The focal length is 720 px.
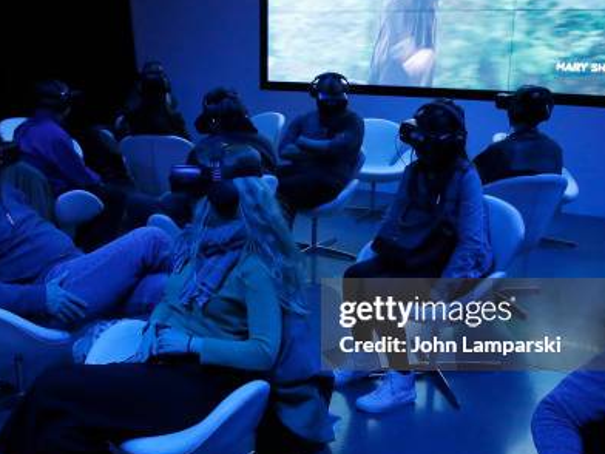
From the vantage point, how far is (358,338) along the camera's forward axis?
335 cm

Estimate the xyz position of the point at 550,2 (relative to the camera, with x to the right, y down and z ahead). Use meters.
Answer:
(1.85, -1.69, 5.61)

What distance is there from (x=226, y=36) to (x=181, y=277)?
5292mm

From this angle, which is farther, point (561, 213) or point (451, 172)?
point (561, 213)

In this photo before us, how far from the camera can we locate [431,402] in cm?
305

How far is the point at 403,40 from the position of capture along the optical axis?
621cm

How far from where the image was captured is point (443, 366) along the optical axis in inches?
131

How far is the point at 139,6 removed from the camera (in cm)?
737

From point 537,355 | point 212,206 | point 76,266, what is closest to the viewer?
point 212,206

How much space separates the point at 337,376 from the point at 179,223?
109 cm

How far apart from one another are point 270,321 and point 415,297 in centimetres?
121

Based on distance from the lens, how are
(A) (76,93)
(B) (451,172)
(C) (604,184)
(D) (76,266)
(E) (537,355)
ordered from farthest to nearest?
(C) (604,184)
(A) (76,93)
(E) (537,355)
(B) (451,172)
(D) (76,266)

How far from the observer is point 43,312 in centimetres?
239

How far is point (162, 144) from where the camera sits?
13.8 feet

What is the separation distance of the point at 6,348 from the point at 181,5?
5454 mm

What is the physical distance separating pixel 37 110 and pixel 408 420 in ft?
8.05

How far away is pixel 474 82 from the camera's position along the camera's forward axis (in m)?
6.02

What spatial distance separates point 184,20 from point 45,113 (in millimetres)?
3705

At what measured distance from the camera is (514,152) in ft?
12.9

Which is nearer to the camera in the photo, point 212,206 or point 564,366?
point 212,206

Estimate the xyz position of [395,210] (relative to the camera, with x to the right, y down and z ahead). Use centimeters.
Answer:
(39, -7, 310)

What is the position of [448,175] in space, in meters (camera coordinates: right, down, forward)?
(0.58, -0.21, 2.96)

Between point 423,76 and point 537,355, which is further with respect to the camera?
point 423,76
